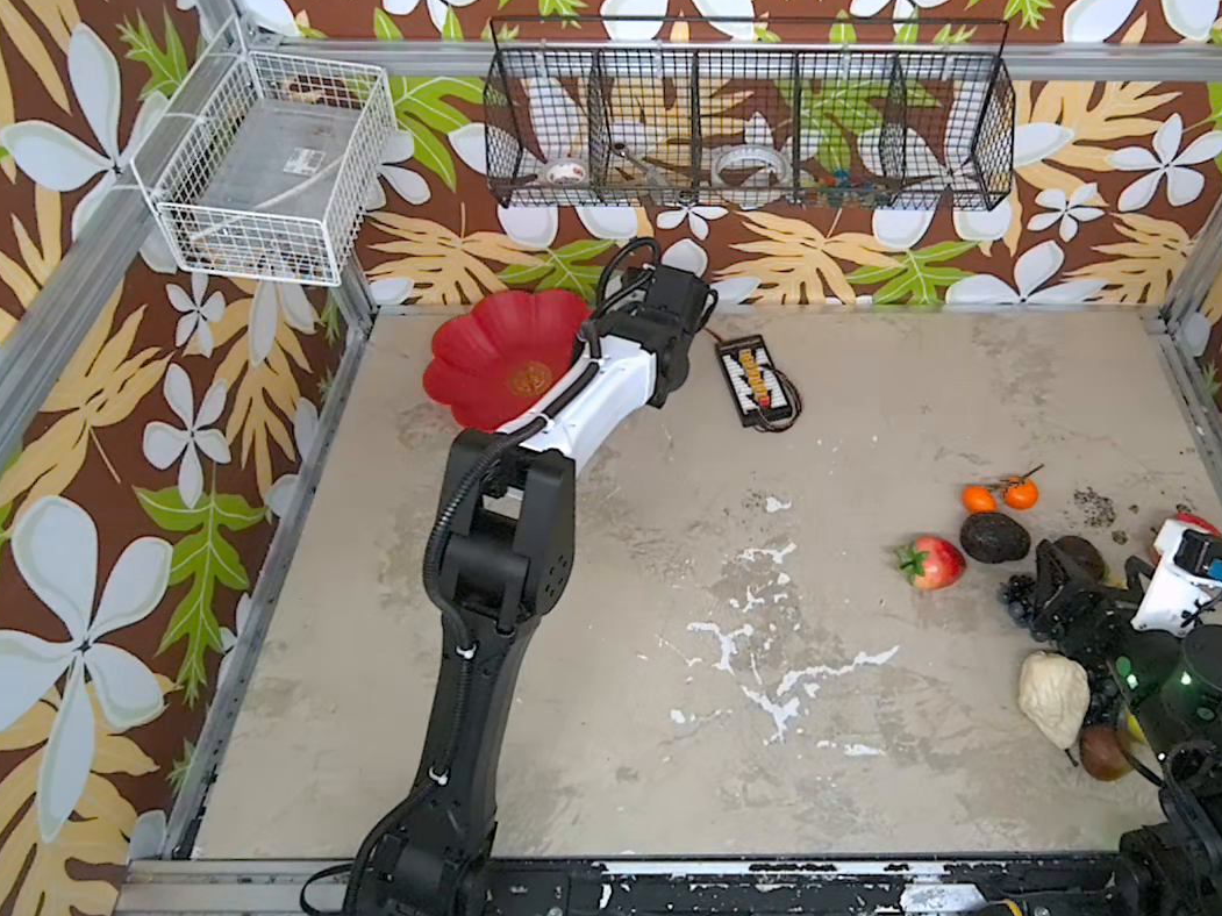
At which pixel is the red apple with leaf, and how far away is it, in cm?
(929, 563), 93.0 cm
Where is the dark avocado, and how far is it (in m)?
(992, 537), 0.943 m
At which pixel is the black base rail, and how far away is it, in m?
(898, 913), 0.764 m
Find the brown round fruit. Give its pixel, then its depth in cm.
(1105, 757), 80.4 cm
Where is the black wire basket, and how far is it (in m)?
(820, 115), 0.985 m
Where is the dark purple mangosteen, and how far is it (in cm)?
(1081, 555), 93.4 cm
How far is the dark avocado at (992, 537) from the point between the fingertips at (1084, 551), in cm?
16.5
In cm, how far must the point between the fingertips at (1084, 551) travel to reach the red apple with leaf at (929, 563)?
18.7
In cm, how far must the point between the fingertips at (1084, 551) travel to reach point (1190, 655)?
20.4
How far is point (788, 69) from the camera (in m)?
0.934
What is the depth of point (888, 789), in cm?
83.3
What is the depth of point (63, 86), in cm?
69.6
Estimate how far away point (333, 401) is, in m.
1.179
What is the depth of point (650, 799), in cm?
82.8
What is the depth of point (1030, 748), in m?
0.853
